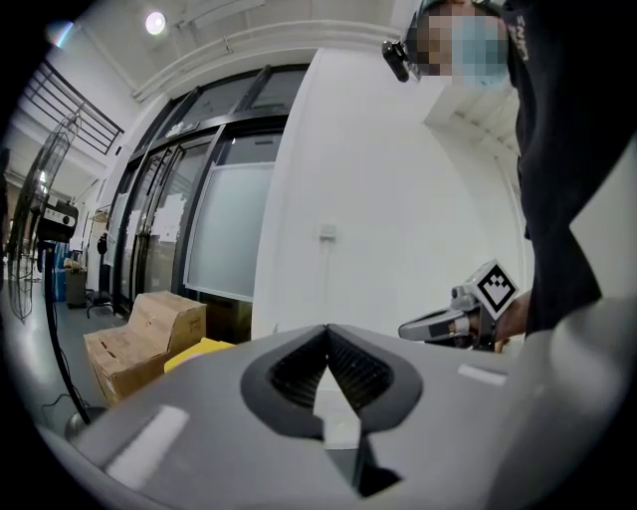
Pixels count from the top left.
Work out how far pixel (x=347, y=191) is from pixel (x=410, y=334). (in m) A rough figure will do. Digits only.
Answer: 0.80
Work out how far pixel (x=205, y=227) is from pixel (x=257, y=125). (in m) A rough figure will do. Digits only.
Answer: 1.21
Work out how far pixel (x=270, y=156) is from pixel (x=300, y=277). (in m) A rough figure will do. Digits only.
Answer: 1.25
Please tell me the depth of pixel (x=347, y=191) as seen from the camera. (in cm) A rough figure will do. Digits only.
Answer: 83
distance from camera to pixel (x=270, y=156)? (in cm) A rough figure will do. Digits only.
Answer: 128
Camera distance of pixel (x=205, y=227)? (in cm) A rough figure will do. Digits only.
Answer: 116
